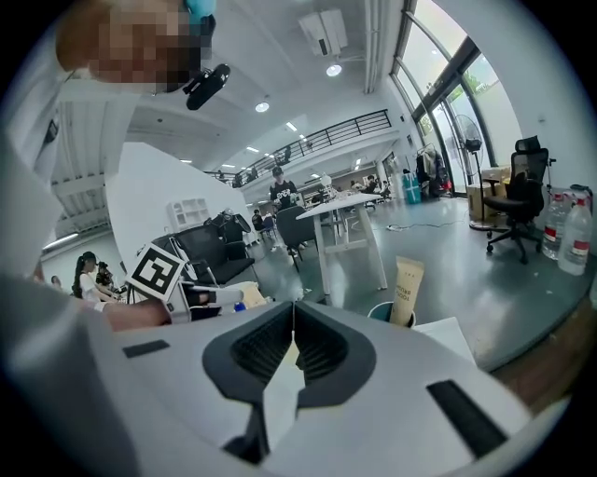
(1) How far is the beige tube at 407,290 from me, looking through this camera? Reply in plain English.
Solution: The distance from the camera to the beige tube at 407,290 is 0.18m.
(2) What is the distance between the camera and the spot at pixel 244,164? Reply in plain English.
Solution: The estimated depth of the spot at pixel 244,164 from the camera is 7.04m.
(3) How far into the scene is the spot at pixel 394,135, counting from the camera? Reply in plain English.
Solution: Along the camera's viewing axis, the spot at pixel 394,135 is 3.86m out.
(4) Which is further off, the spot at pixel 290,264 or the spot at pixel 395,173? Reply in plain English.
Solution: Looking at the spot at pixel 290,264 and the spot at pixel 395,173, the one further back is the spot at pixel 395,173.
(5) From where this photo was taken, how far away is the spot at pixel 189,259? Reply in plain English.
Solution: In this image, the depth of the spot at pixel 189,259 is roughly 1.18m.
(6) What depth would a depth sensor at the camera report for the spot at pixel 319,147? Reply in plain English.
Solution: The spot at pixel 319,147 appears at a camera distance of 5.29m.
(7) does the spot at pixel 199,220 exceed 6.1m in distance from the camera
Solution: nope
